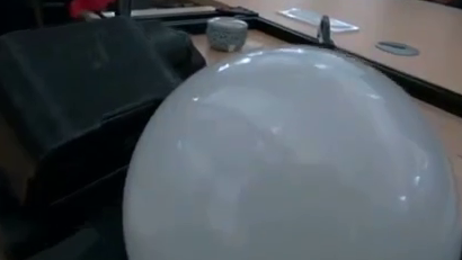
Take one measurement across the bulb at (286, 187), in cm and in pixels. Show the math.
Actual size: about 5.8 cm
Endpoints: (125, 187), (454, 187)
Apparent size = 454 - 125 = 329 px
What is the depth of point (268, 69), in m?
0.07
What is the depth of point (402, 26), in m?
0.81
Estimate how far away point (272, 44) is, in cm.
61.6
